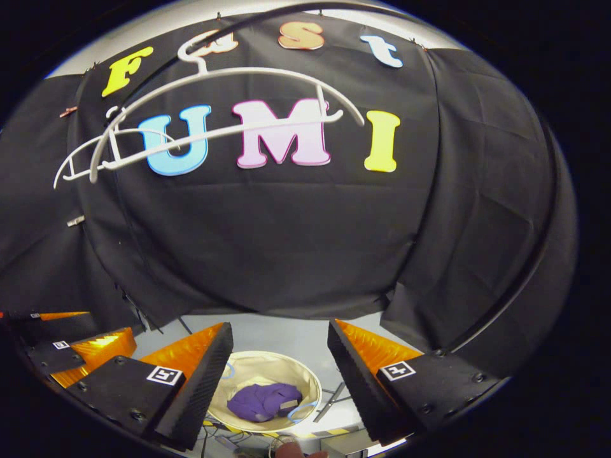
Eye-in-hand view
**Of the spot at (x=121, y=172) and the spot at (x=300, y=278), which lies nearer to the camera?
[A] the spot at (x=300, y=278) [B] the spot at (x=121, y=172)**
[B] the spot at (x=121, y=172)

**Of the spot at (x=323, y=110) and the spot at (x=249, y=323), which lies nearer to the camera?
[A] the spot at (x=323, y=110) [B] the spot at (x=249, y=323)**
[A] the spot at (x=323, y=110)

**Of the spot at (x=427, y=320) and the spot at (x=248, y=203), which lies nearer to the camera?
[A] the spot at (x=427, y=320) [B] the spot at (x=248, y=203)**
[B] the spot at (x=248, y=203)

**Depth reading at the spot at (x=386, y=215)?
[A] 23.1 in [B] 34.7 in**
[B] 34.7 in

